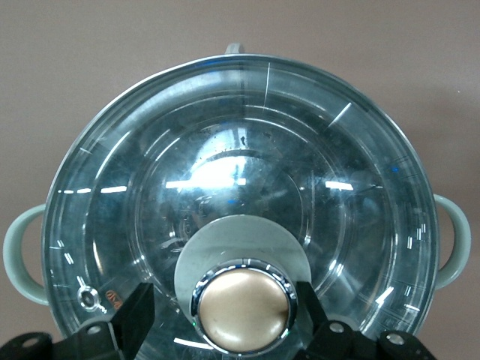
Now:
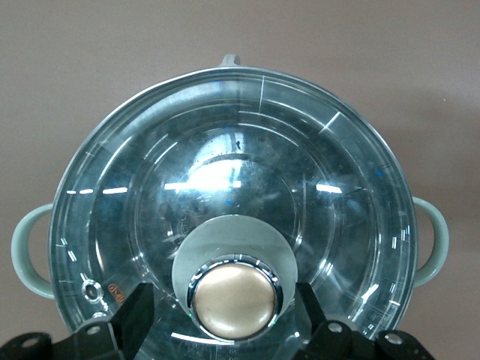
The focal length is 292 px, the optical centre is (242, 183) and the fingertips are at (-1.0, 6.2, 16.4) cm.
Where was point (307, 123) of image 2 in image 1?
[316, 116]
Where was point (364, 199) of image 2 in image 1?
[379, 198]
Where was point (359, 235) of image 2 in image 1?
[372, 234]
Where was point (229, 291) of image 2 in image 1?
[238, 300]
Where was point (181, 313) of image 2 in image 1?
[185, 321]
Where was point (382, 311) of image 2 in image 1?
[399, 316]
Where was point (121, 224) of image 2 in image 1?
[120, 225]
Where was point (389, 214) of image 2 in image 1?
[407, 213]
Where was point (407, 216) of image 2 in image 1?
[427, 214]
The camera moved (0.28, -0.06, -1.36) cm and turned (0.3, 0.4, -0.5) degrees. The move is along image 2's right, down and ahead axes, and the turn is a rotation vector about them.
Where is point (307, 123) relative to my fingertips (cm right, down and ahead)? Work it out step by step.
Match in image 1: (316, 116)
Lens distortion: small
With the camera's turn undone = (316, 116) rotated by (-0.3, -0.4, 0.5) degrees = (314, 118)
Shift in x = 314 - 307 = 7 px, too small to triangulate
Depth ≈ 19.0 cm
Right of the camera = (x - centre x) × depth / focal length = (307 - 242) × 19.0 / 292 = 4.2 cm
Down from the camera = (y - centre y) × depth / focal length = (123 - 183) × 19.0 / 292 = -3.9 cm
From the fingertips = (right, down, depth) - fingertips = (4.2, -3.9, 19.0) - (-1.0, 6.2, 16.4) = (5.2, -10.1, 2.6) cm
Between the fingers? no
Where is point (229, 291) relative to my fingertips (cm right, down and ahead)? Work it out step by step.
Match in image 1: (238, 300)
Lens distortion: small
With the camera's turn undone = (238, 300) rotated by (-0.3, -0.4, 0.5) degrees = (235, 302)
Shift in y = 302 - 291 = 11 px
Pixels from centre = 302 - 183 = 119 px
Depth = (focal length × move down - pixels from centre × move ahead) / shift = (292 × (-0.06) - 119 × (-1.36)) / 11 = (-17.52 - (-161.84)) / 11 = 144.32 / 11 = 13.1 cm
Right of the camera = (x - centre x) × depth / focal length = (229 - 242) × 13.1 / 292 = -0.6 cm
Down from the camera = (y - centre y) × depth / focal length = (291 - 183) × 13.1 / 292 = 4.8 cm
From the fingertips = (right, down, depth) - fingertips = (-0.6, 4.8, 13.1) - (-1.0, 6.2, 16.4) = (0.4, -1.4, -3.3) cm
Between the fingers? maybe
